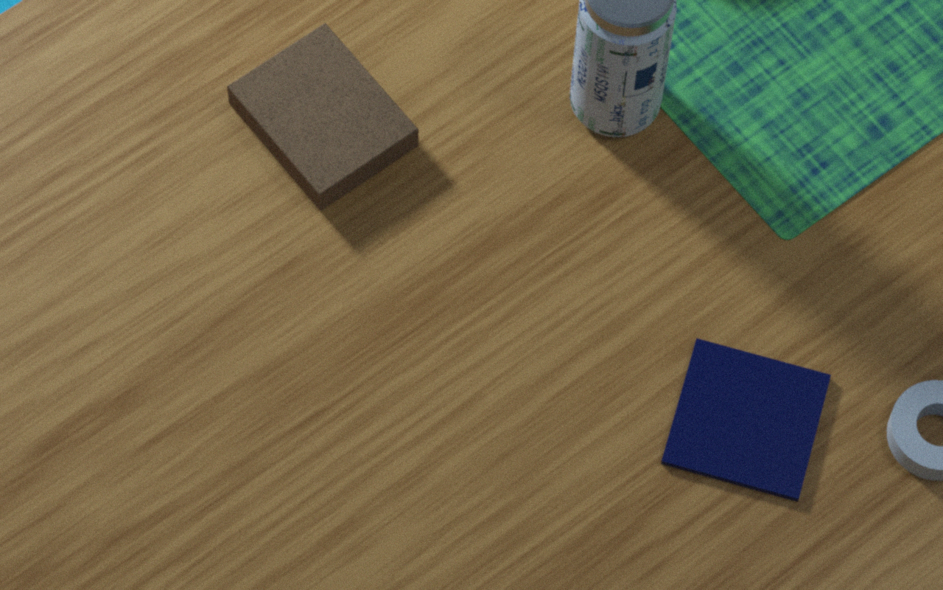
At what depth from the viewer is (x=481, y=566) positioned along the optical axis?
1.900m

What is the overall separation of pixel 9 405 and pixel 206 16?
0.334 meters

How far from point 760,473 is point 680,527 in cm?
6.7

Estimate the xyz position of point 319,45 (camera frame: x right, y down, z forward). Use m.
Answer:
(-0.109, -0.179, 2.044)

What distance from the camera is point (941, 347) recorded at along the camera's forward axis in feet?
6.491

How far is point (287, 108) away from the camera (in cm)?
202.1

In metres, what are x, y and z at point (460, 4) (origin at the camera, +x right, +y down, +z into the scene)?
(-0.008, -0.213, 2.092)

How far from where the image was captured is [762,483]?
1.925 metres

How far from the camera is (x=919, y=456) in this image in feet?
6.304

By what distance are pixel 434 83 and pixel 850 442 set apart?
39.9 centimetres

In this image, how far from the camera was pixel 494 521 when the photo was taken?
6.282 feet

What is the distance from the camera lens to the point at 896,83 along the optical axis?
206.9 cm

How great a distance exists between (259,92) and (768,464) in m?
0.447

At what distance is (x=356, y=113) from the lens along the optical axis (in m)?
2.020

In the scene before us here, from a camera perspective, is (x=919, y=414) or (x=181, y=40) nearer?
(x=919, y=414)
